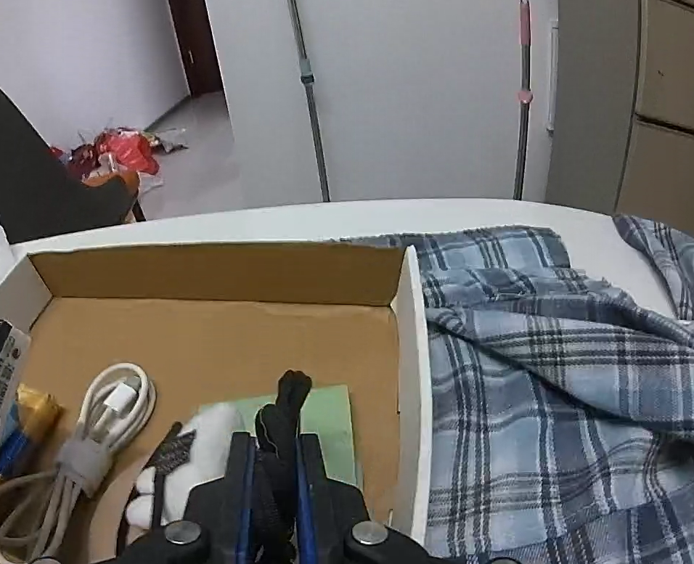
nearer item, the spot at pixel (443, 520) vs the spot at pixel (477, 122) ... spot at pixel (443, 520)
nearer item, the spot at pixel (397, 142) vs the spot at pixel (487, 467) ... spot at pixel (487, 467)
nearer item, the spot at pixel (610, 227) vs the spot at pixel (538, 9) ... spot at pixel (610, 227)
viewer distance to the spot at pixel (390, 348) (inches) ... 8.5
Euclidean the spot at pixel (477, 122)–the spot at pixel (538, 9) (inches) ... 15.5
